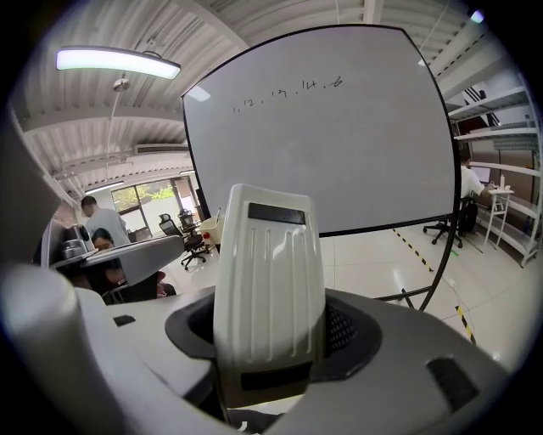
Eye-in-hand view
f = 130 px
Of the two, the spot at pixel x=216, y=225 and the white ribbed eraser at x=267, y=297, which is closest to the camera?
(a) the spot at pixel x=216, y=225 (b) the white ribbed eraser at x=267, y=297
(b)
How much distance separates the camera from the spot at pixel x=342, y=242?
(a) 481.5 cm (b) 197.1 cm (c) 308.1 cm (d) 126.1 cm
(b)
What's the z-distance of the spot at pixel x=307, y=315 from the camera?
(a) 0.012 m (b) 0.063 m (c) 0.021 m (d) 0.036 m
(b)
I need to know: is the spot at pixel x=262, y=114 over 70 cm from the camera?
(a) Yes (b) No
(b)
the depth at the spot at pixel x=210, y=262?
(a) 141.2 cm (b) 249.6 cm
(b)
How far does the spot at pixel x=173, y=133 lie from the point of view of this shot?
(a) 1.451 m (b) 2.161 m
(b)
